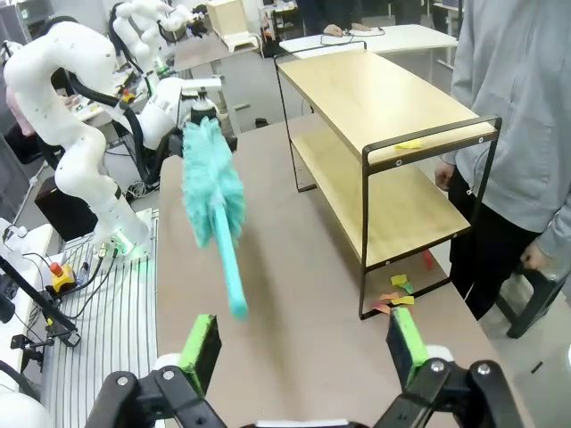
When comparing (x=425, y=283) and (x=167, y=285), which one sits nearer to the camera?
(x=425, y=283)

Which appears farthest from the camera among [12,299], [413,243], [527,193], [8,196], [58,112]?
[8,196]

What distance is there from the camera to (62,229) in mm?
2136

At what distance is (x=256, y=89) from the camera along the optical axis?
131.28 inches

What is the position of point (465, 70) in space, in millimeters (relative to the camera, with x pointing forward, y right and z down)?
(684, 471, -392)

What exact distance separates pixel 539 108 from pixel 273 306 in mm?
666

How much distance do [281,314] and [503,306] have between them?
3.910 feet

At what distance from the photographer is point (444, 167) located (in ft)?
2.889

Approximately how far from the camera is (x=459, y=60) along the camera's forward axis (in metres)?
0.686

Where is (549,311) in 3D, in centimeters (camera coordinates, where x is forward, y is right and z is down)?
(114.4, 128.9, 44.1)

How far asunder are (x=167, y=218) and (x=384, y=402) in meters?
0.710

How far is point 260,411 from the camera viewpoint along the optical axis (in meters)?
0.477

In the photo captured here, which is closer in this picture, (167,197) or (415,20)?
(167,197)

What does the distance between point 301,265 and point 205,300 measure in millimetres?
217

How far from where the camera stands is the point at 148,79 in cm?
200.5

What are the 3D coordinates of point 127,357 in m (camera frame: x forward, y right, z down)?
(0.723, -0.411, 0.356)

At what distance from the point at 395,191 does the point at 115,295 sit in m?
0.828

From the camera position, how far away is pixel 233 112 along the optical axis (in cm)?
240.5

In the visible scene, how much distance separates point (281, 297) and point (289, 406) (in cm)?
22.1

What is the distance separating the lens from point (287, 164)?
93.9 centimetres

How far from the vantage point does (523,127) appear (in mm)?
509

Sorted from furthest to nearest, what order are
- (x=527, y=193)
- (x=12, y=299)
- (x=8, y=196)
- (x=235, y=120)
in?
(x=8, y=196) → (x=235, y=120) → (x=12, y=299) → (x=527, y=193)
